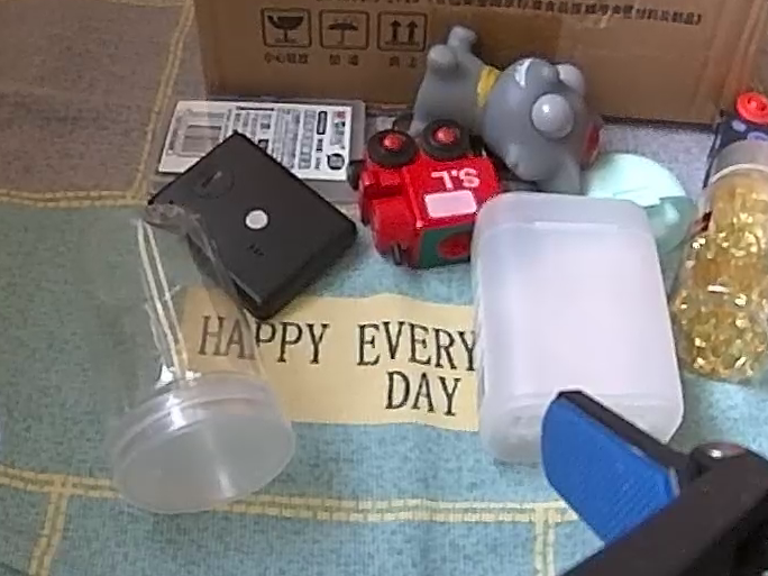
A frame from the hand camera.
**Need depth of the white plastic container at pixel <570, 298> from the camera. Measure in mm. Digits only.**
248

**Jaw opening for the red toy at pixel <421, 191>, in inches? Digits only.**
2.1

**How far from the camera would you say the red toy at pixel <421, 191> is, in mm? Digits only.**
300

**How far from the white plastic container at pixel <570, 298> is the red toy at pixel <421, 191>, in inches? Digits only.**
2.9

